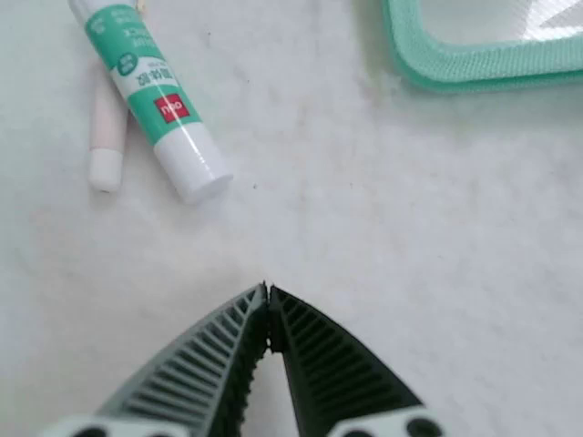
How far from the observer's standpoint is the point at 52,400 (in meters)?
0.19

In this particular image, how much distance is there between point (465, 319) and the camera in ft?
0.54

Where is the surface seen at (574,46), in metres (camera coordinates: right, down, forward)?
(0.111, -0.068, 0.160)

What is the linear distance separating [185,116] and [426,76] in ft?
0.34

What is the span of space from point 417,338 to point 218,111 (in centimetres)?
13.4

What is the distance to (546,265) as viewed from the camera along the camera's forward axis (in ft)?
0.54

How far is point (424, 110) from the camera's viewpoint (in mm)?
180

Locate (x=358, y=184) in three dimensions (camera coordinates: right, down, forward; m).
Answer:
(0.030, -0.016, 0.180)

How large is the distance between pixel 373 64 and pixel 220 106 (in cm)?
7.2

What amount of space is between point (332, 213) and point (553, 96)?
10.4cm

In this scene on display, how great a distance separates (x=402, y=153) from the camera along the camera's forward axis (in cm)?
17.9

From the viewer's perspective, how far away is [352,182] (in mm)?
180

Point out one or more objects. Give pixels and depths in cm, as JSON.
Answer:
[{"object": "pale pen", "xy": [107, 136], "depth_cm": 18.7}, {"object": "green-and-white glue stick", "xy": [150, 90], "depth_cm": 17.3}]

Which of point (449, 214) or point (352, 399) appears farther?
point (449, 214)

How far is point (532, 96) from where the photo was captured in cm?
17.3

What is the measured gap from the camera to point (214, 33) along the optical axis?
0.654ft
